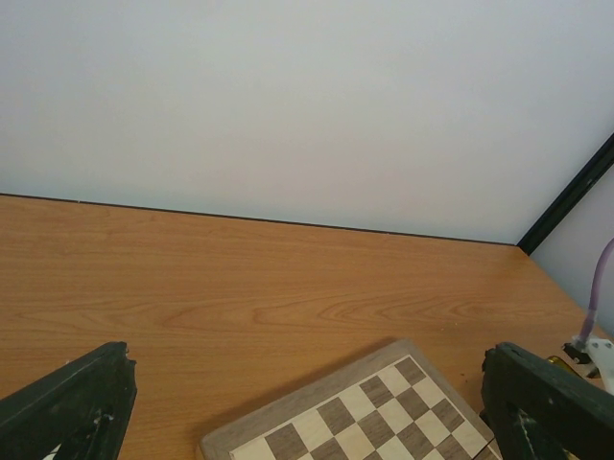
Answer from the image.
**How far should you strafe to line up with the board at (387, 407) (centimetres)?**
right by 8.4 centimetres

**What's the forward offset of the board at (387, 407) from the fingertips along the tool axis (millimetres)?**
208 millimetres

